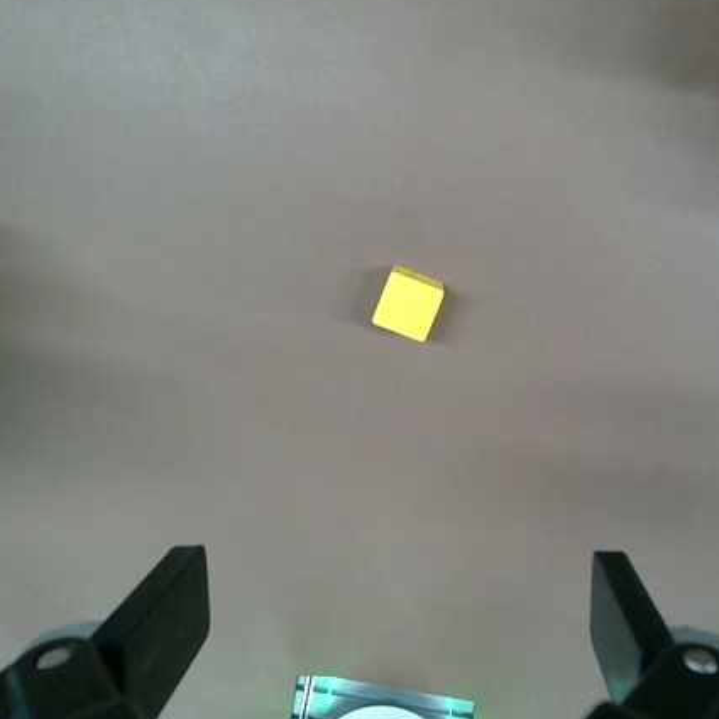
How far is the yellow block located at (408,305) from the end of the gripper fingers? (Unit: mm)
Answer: 413 millimetres
